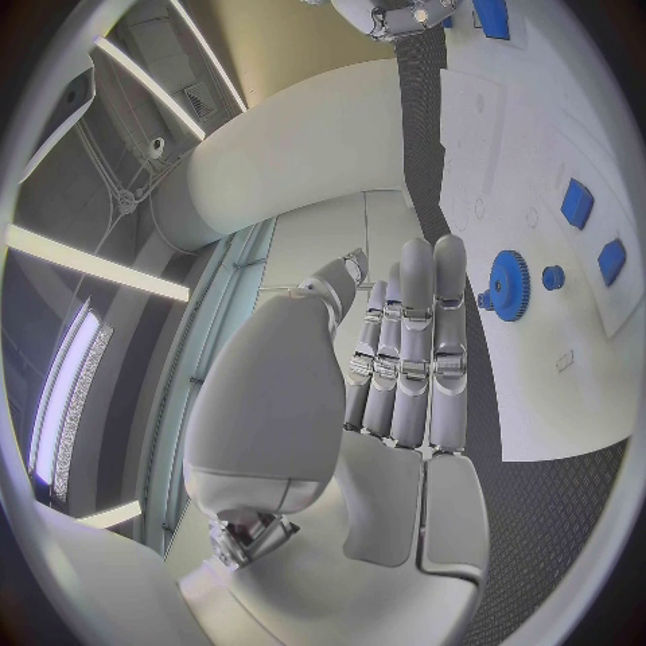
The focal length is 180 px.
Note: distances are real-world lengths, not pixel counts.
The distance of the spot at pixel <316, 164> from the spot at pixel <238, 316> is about 1238 millimetres.
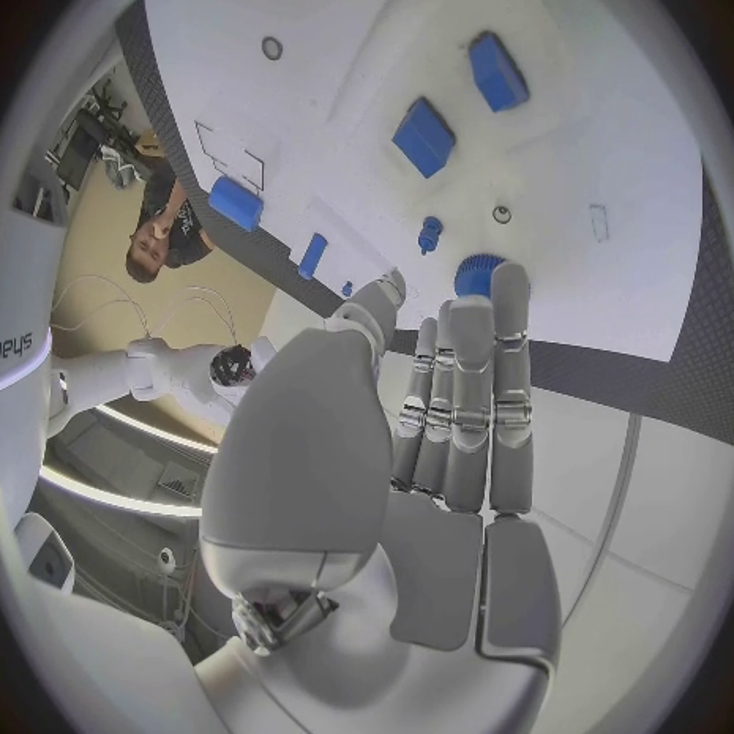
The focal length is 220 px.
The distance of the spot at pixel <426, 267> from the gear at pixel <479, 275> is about 57 millimetres.
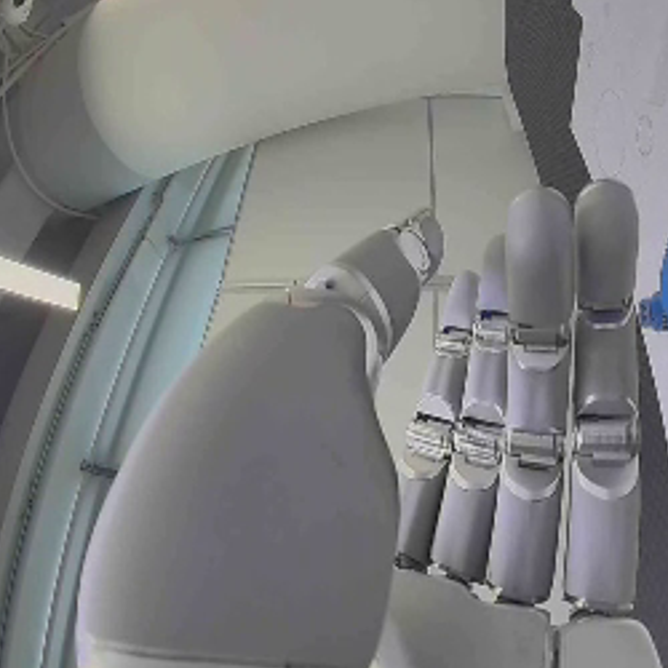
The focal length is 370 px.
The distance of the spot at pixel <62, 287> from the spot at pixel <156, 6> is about 906 millimetres.
